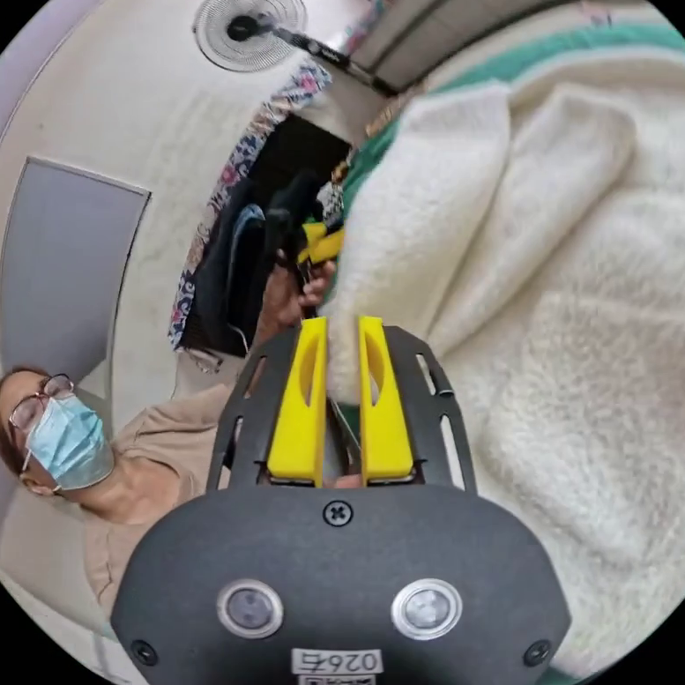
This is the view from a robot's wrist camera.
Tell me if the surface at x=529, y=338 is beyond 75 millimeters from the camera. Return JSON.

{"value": true}

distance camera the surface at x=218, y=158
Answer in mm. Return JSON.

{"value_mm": 984}

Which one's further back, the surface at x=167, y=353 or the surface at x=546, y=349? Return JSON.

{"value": "surface at x=167, y=353"}

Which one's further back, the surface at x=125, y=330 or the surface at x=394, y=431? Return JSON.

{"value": "surface at x=125, y=330"}

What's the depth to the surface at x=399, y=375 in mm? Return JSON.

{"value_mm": 87}

